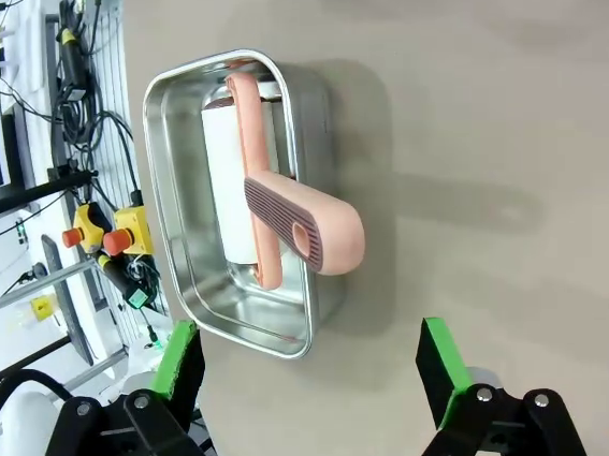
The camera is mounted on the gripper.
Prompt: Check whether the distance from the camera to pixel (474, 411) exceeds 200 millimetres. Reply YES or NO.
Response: NO

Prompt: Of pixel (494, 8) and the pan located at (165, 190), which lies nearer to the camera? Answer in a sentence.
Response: Of pixel (494, 8) and the pan located at (165, 190), the lower depth value goes to pixel (494, 8).

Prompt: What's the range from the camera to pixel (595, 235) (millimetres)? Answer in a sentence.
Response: The depth of pixel (595, 235) is 161 millimetres.

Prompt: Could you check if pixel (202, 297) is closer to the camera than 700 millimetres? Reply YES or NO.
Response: YES

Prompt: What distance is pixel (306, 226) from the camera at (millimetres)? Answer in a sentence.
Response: The distance between the lens and pixel (306, 226) is 126 millimetres.

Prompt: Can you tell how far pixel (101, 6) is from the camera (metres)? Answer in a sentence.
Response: In camera coordinates, pixel (101, 6) has a depth of 0.559 metres.

